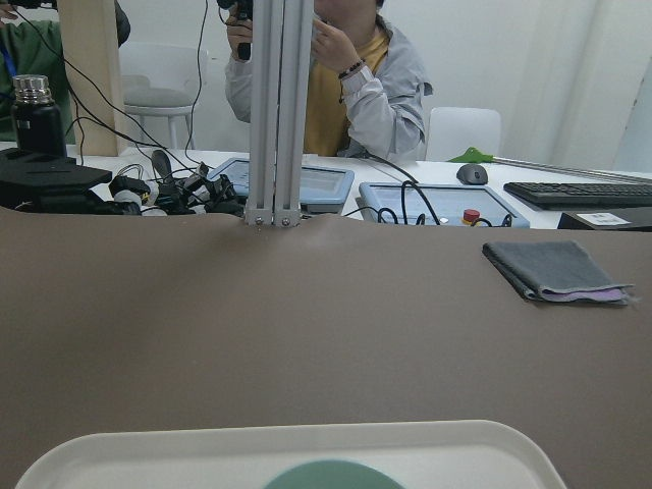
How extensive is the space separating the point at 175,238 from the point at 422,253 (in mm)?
293

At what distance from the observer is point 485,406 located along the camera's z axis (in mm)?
351

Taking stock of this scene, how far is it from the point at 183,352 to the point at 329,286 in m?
0.166

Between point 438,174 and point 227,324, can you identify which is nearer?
point 227,324

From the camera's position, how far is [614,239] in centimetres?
67.0

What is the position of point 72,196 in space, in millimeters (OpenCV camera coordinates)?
(-328, -66, 611)

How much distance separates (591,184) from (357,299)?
98.6cm

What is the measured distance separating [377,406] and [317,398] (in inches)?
1.72

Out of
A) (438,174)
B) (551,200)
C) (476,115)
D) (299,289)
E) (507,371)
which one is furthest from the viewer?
(476,115)

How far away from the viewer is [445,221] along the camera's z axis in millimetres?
864

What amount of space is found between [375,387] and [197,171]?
659 millimetres

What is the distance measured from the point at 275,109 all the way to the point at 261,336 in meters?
0.264

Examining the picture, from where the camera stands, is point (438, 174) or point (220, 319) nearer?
point (220, 319)

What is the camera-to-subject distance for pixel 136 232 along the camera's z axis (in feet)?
1.825

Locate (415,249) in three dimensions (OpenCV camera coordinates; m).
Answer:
(0.109, 0.002, 0.583)

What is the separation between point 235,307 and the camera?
43.7 cm

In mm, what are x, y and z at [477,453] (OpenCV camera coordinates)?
(98, 135, 309)

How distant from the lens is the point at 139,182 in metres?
0.763

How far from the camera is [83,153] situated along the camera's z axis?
1127 mm

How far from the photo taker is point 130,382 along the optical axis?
1.122ft

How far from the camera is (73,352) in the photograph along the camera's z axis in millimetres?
364

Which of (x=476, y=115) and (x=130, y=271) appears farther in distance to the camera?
(x=476, y=115)

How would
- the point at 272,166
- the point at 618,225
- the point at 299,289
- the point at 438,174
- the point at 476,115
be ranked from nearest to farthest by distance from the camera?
1. the point at 299,289
2. the point at 272,166
3. the point at 618,225
4. the point at 438,174
5. the point at 476,115
